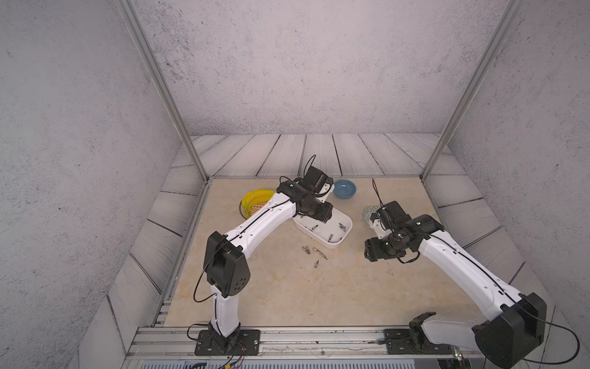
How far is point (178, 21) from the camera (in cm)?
75.3
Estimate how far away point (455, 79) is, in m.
0.89
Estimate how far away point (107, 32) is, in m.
0.66
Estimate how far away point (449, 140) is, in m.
1.07
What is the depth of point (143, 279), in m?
0.79
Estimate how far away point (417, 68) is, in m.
0.86
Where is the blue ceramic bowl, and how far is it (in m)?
(343, 189), 1.161 m
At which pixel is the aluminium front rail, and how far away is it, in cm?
(280, 348), 73.6 cm
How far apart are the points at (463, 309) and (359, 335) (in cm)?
38.4
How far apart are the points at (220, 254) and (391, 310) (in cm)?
63.3
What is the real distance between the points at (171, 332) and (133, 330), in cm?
11.4
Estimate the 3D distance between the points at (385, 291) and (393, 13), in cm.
94.0
